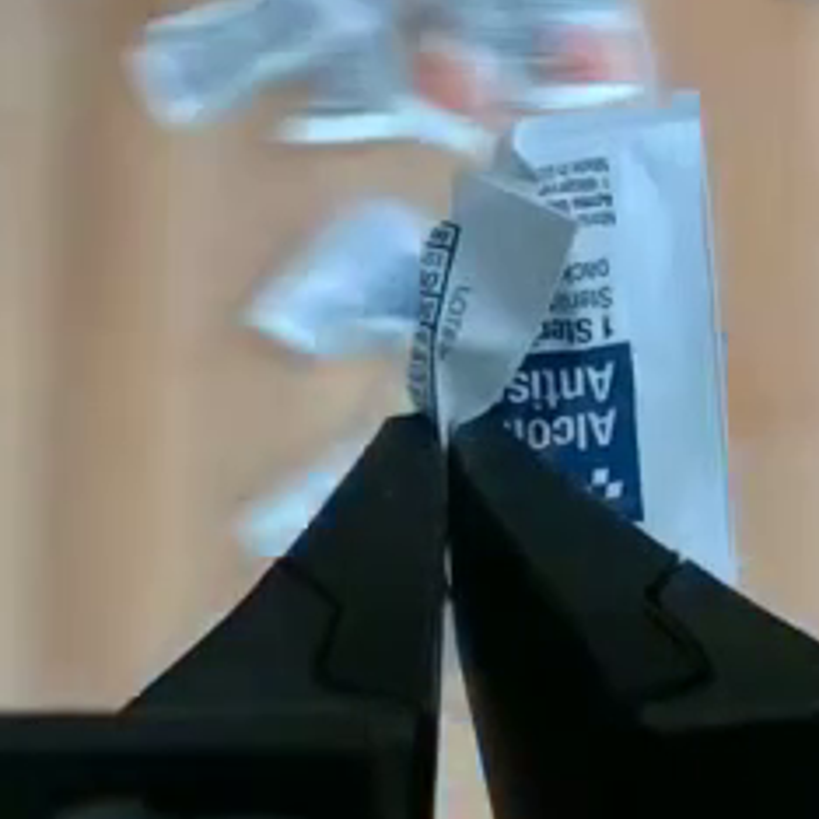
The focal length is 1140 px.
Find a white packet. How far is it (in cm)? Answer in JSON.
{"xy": [337, 302], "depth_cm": 30.0}
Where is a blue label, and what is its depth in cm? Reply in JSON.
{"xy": [568, 397], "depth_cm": 12.6}
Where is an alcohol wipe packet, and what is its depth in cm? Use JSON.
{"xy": [600, 250], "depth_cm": 12.9}
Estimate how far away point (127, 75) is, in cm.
32.4
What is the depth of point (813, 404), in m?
0.28
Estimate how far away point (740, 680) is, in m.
0.06
